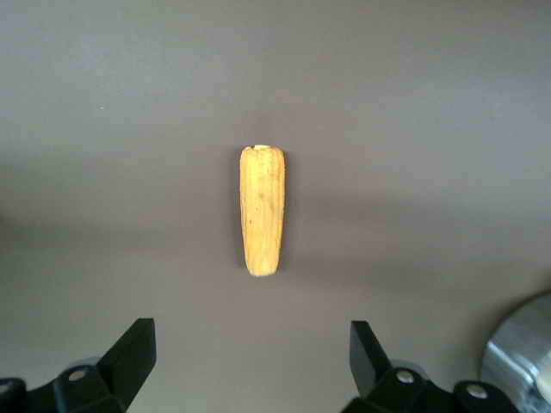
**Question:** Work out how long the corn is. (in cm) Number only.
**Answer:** 15.2

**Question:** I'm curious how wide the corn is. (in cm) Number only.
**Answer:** 4.7

